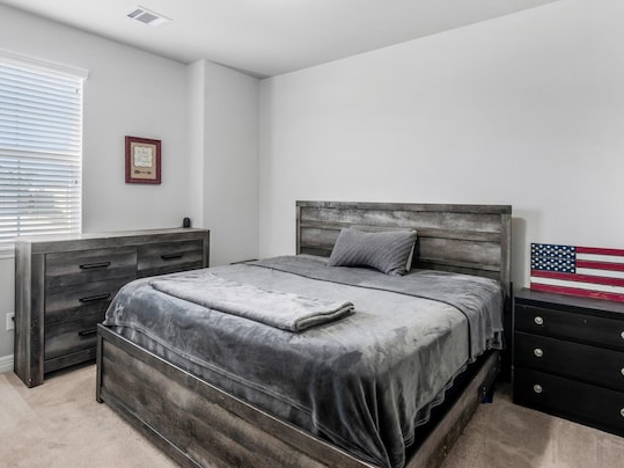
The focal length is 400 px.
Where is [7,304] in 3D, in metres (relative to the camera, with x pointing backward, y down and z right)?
(-2.80, 0.52, -2.24)

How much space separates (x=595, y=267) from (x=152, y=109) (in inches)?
147

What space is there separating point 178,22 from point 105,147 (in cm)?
122

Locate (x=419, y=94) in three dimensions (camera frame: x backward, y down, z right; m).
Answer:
(-3.34, -1.16, 0.89)

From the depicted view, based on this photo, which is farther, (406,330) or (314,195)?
(314,195)

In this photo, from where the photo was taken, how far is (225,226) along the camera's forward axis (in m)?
4.10

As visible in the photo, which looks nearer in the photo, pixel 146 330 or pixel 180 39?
pixel 146 330

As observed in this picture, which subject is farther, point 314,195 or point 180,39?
point 314,195

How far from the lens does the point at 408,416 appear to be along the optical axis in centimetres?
138

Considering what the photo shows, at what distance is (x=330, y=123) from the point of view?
3.90 meters

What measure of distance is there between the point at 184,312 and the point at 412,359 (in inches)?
41.3

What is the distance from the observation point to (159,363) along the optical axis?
6.21 ft

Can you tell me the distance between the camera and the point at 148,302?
205cm

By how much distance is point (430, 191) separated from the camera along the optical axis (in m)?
3.31

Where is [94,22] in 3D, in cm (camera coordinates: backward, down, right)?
(-297, -164, -169)

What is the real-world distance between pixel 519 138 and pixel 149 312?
2.70 metres

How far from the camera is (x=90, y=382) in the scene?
2.63 meters

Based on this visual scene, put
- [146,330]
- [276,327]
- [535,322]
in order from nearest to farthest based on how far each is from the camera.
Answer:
[276,327], [146,330], [535,322]

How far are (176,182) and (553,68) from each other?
3280mm

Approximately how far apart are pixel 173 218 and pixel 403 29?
2.68m

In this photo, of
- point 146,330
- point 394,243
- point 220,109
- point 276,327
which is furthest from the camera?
point 220,109

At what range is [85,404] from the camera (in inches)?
91.6

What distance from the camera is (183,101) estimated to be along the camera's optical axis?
13.0 ft
